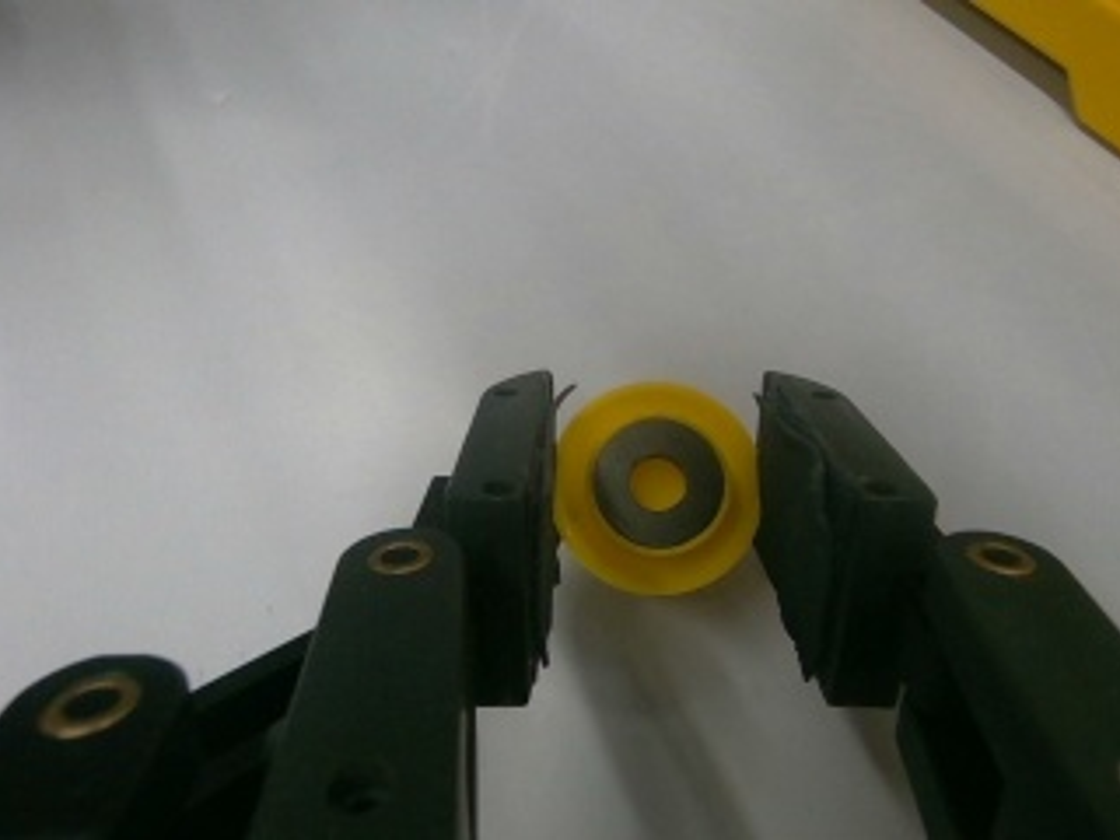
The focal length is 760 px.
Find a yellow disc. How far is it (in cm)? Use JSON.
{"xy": [642, 568], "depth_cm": 9.0}
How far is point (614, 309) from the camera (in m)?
0.14
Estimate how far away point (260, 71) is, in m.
0.18
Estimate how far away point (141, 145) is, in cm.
16.5
